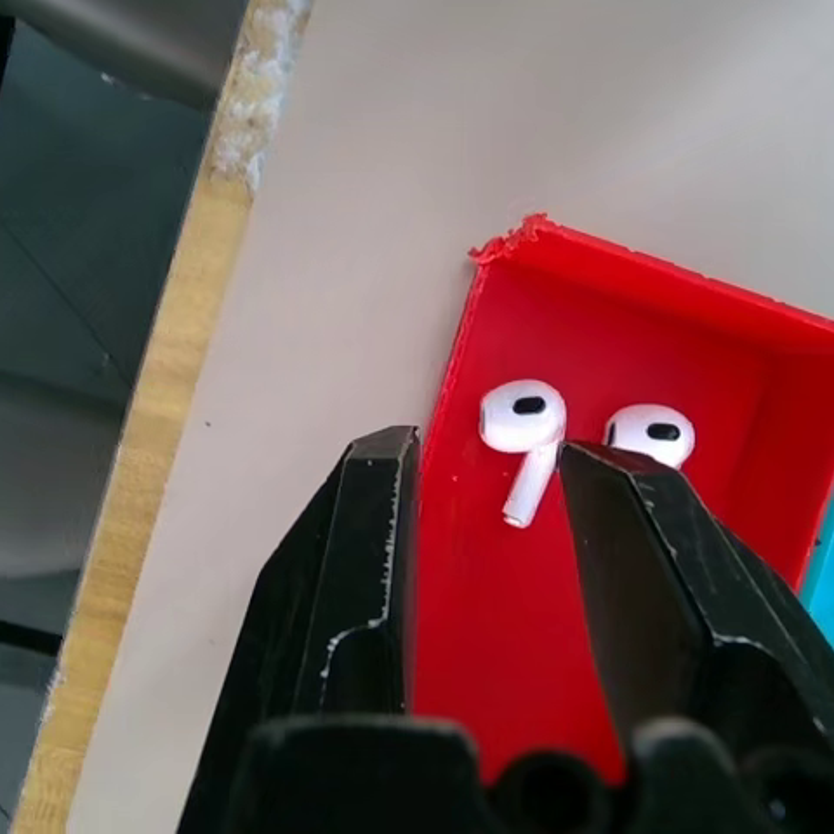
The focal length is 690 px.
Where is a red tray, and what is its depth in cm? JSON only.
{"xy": [615, 325], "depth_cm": 16.0}
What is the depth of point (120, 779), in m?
0.153
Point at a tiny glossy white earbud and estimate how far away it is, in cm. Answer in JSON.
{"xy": [654, 430], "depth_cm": 15.3}
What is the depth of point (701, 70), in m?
0.162
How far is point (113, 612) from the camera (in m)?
0.150
